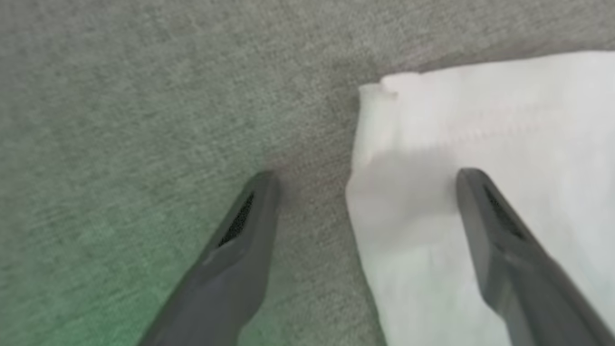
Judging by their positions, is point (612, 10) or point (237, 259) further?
point (612, 10)

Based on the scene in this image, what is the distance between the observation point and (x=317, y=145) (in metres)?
0.13

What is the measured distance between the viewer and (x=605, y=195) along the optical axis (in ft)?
0.39

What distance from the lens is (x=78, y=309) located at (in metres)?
0.13

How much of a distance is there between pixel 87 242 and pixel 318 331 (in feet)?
0.21

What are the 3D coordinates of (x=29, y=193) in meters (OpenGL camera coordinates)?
(-0.070, -0.004, -0.124)

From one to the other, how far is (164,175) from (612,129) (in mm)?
124

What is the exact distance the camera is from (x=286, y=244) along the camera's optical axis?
130mm

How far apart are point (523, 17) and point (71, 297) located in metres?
0.16

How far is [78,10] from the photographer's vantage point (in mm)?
124

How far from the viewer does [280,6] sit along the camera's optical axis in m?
0.13

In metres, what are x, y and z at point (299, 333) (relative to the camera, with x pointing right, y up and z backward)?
(-0.002, -0.044, -0.132)

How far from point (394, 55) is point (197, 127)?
0.200 feet

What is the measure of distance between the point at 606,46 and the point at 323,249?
4.76 inches

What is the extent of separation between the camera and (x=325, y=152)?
0.13 metres

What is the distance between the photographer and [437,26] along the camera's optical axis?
13.5cm

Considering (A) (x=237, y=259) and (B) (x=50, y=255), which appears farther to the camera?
(B) (x=50, y=255)

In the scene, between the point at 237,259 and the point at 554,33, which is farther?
the point at 554,33

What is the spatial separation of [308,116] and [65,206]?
66 mm

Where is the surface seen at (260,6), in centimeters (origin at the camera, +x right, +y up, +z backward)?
(-1.4, 4.9, -12.9)

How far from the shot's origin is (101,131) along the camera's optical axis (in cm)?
12.5
